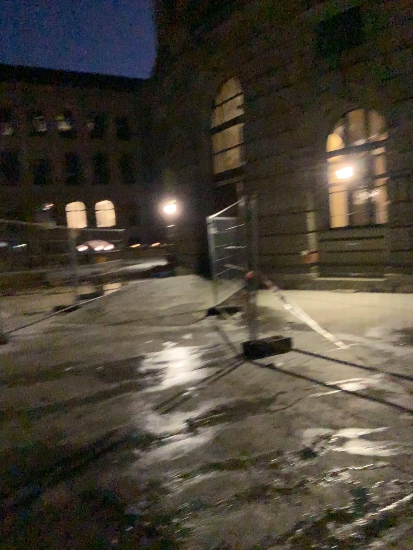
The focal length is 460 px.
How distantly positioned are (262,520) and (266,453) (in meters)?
0.74

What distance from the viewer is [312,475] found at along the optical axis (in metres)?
2.80

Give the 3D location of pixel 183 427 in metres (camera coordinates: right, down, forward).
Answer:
(-0.18, 1.26, 3.63)

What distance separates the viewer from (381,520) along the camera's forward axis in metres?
2.32

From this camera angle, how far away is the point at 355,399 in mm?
3982

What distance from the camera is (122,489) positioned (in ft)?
8.99

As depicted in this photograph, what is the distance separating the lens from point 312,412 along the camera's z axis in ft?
12.4

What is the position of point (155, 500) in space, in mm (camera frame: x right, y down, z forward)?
(-289, 1321, 2611)

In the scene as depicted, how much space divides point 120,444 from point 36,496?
76 cm

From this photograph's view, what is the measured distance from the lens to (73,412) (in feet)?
13.4

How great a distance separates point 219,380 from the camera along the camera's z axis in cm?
475

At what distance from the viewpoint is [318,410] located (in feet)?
12.5

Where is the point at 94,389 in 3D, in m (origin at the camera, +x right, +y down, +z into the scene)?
(-1.14, 1.23, 4.71)

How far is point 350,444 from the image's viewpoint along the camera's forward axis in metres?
3.16
